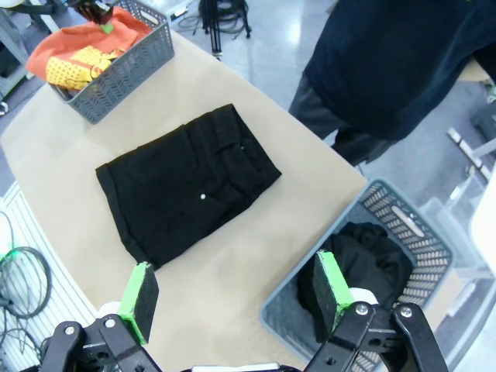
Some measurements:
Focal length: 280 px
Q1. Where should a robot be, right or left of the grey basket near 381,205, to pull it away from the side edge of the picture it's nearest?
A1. left

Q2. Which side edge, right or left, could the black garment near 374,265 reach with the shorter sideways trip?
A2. right

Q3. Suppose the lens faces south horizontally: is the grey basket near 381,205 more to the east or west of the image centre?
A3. west

